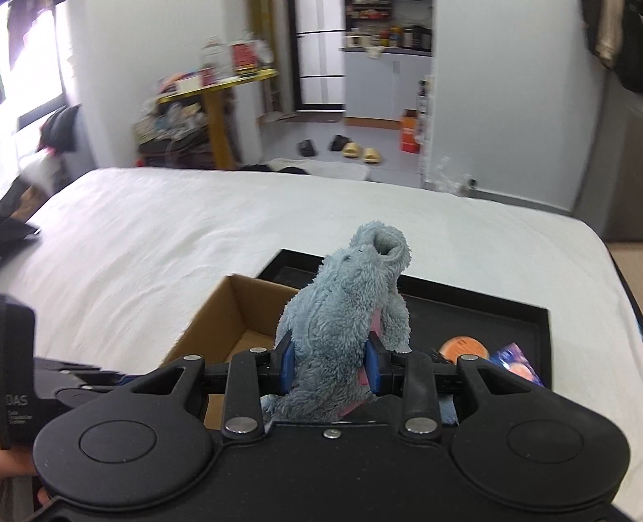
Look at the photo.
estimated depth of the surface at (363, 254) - 132 mm
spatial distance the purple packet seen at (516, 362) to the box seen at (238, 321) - 326 mm
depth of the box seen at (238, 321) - 340 mm
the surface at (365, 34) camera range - 2077 mm
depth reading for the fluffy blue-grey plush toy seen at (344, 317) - 119 mm
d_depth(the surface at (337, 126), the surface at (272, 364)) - 2440 mm
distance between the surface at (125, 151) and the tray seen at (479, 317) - 1722 mm
